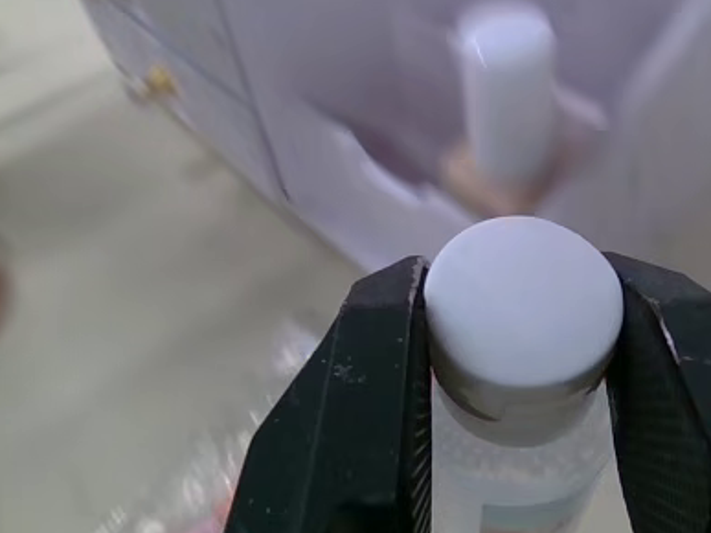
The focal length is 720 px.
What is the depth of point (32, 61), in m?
0.39
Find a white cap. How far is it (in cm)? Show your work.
Pixel: (522, 293)
Opposite edges: (523, 217), (523, 443)
Span in pixels = 443 - 217 = 226 px
Real span ~ 2.8 cm
Depth = focal length * real span / span in pixels = 720 * 2.8 / 226 = 8.9 cm
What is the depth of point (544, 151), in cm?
18.8
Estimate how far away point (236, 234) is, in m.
0.30
